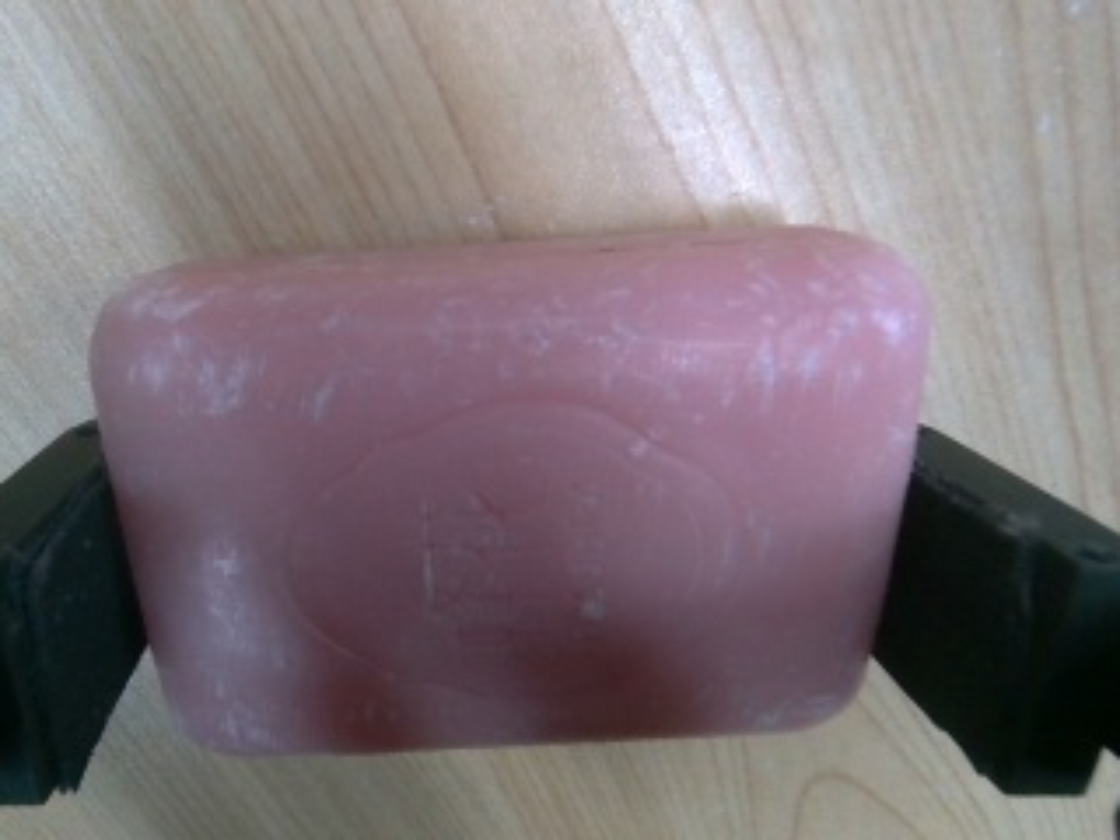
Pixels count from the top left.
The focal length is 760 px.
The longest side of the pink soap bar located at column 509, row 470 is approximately 2.8 inches.
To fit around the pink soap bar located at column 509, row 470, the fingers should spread 1.8 inches.
